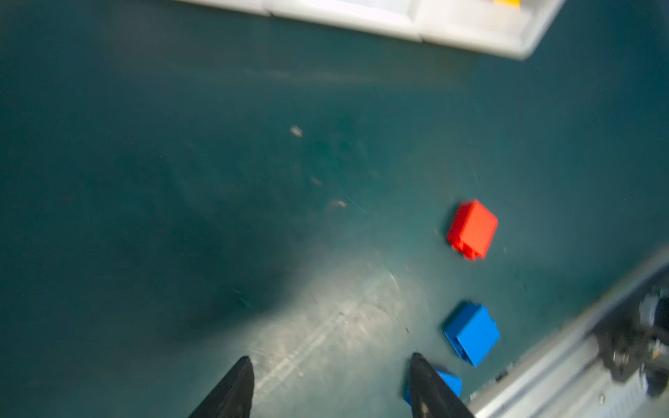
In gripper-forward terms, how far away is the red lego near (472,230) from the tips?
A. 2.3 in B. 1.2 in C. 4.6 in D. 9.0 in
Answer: C
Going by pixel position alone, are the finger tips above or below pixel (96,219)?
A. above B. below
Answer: B
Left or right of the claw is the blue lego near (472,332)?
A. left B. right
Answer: B
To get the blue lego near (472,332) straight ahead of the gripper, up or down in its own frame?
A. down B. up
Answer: A
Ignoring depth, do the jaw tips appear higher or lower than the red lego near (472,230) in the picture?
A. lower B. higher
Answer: A
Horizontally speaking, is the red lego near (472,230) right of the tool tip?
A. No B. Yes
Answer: B
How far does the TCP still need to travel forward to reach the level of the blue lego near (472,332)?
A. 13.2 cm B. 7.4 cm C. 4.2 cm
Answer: B
